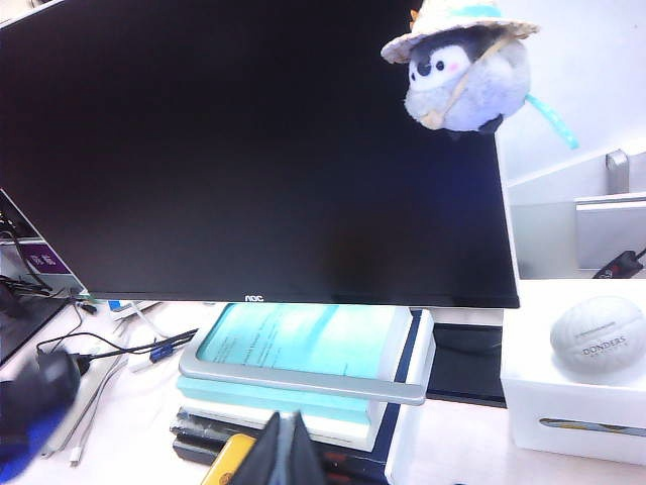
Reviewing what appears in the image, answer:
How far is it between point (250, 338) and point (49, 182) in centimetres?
28.4

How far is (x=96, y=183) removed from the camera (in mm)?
446

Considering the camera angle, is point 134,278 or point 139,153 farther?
point 134,278

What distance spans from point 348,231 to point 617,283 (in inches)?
10.32

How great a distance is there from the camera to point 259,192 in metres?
0.385

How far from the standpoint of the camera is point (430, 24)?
0.214m

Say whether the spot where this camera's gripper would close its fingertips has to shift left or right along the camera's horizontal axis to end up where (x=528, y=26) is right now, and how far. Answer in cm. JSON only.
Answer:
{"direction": "right", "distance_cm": 9.9}

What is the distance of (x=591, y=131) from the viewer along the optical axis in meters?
0.520

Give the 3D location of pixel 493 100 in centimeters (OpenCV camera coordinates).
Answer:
(7.6, -6.5, 21.3)

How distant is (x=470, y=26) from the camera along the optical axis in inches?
7.85

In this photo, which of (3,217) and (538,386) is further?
(3,217)

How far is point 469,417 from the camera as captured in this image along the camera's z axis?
0.511 m

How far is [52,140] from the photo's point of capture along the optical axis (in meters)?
0.425

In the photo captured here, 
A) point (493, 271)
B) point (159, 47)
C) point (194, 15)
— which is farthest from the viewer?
point (493, 271)

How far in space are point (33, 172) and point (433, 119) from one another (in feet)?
1.384

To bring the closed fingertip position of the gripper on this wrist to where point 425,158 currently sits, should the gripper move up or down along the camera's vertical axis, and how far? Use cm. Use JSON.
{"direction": "up", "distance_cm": 9.4}

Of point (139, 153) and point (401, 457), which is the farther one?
point (401, 457)

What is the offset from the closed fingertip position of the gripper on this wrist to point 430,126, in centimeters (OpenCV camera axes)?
(6.3, -9.8, 14.8)

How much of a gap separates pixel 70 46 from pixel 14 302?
0.885 m

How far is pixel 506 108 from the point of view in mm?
218

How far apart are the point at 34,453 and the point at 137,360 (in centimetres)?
48.2

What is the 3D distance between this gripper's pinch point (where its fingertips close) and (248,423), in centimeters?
47.7

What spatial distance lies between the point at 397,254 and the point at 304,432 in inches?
11.93

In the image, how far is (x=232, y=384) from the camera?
53.7cm

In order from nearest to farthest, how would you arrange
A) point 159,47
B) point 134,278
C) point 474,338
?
point 159,47 → point 134,278 → point 474,338

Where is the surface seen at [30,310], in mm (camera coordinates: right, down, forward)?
(-652, 152, 1008)

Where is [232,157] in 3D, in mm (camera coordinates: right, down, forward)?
(-77, -67, 369)
